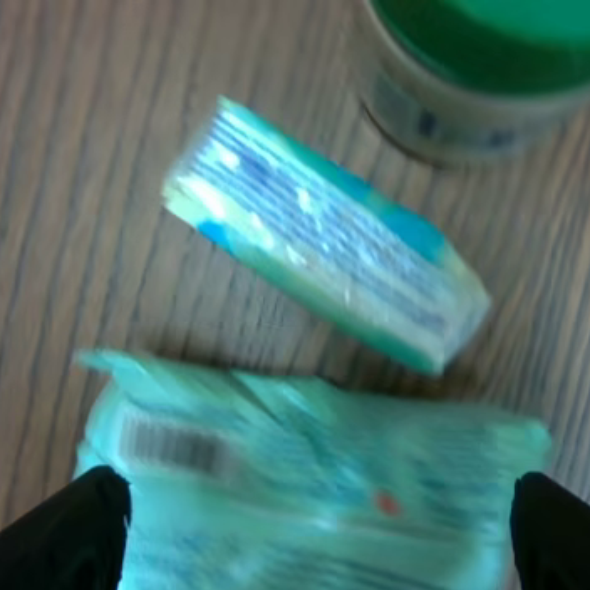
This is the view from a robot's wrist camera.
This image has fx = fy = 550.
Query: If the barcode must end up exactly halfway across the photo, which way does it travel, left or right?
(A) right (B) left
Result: (A)
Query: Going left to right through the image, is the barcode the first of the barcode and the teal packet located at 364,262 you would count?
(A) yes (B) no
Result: (A)
